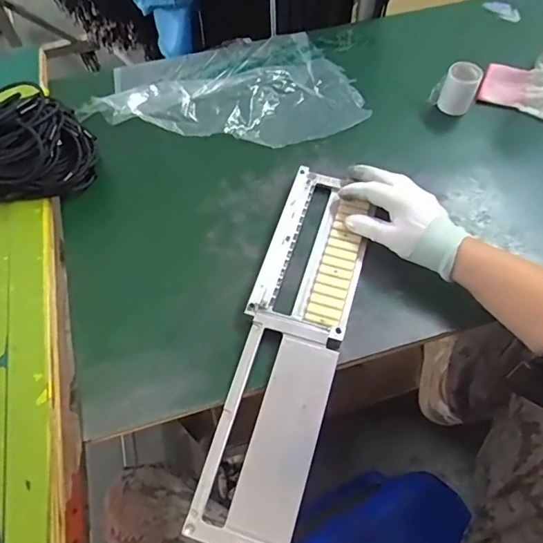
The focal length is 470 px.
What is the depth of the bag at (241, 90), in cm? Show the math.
Endpoints: (81, 120), (348, 77)
Physical size: about 36.4 cm
Size in pixels = sqrt((348 - 81)^2 + (120 - 77)^2) = 270 px
Depth = focal length * physical size / size in pixels = 470 * 36.4 / 270 = 63.4 cm
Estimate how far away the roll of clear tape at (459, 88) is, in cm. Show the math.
Endpoints: (470, 62), (450, 115)
Physical size: about 7.4 cm
Size in pixels = sqrt((470 - 450)^2 + (115 - 62)^2) = 57 px
Depth = focal length * physical size / size in pixels = 470 * 7.4 / 57 = 61.0 cm
